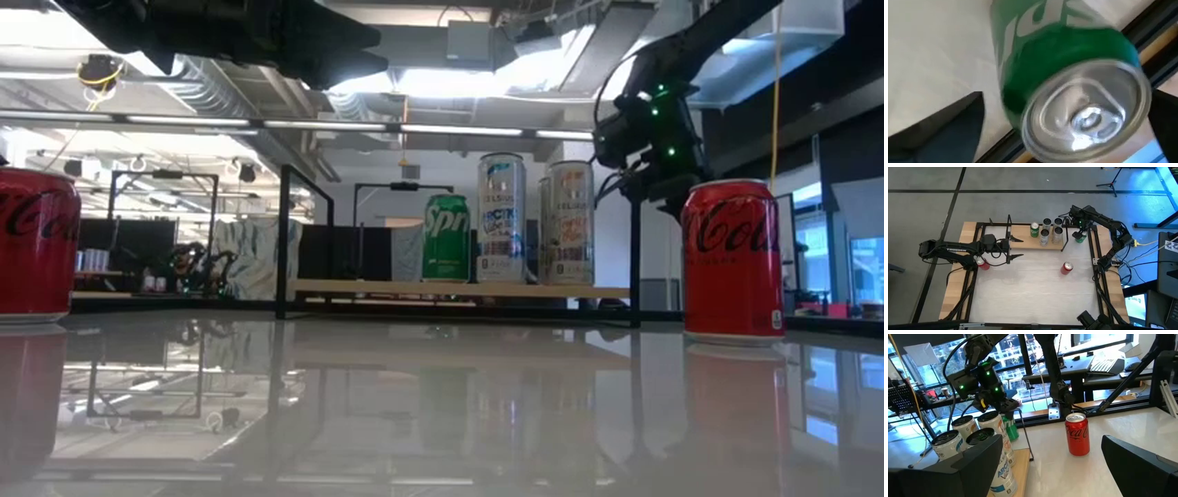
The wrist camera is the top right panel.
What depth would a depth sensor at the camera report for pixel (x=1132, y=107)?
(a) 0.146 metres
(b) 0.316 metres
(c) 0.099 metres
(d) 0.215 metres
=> c
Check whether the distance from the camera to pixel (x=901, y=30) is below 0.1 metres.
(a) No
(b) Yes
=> a
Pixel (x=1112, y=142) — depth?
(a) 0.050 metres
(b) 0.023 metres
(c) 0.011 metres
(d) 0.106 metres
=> d
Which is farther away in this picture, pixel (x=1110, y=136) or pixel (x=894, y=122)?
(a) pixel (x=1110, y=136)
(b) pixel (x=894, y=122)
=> b
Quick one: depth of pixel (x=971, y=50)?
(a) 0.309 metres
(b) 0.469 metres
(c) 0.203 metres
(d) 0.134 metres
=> c
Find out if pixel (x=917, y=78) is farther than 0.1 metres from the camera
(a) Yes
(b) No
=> a
